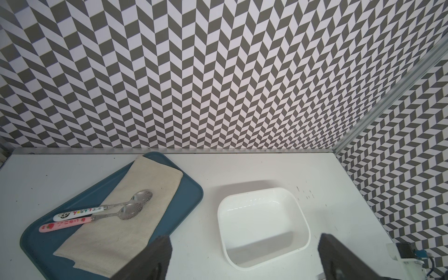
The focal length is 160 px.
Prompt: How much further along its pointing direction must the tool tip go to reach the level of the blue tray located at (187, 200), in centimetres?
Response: 27.1 centimetres

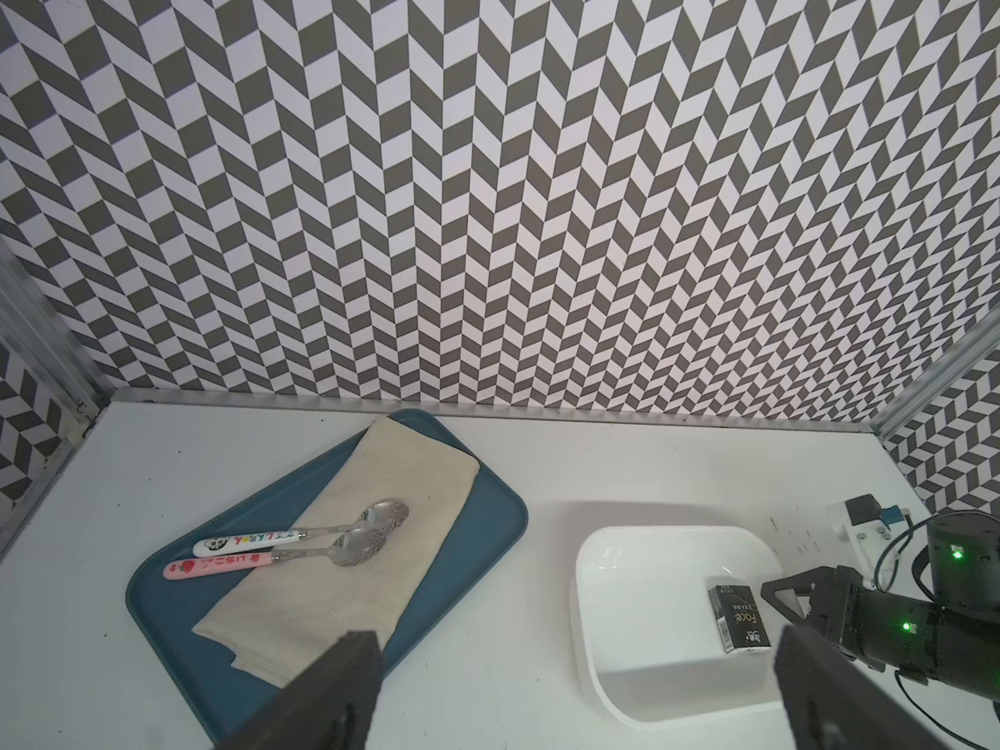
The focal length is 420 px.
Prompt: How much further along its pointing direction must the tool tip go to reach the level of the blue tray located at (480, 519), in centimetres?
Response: 31.2 centimetres

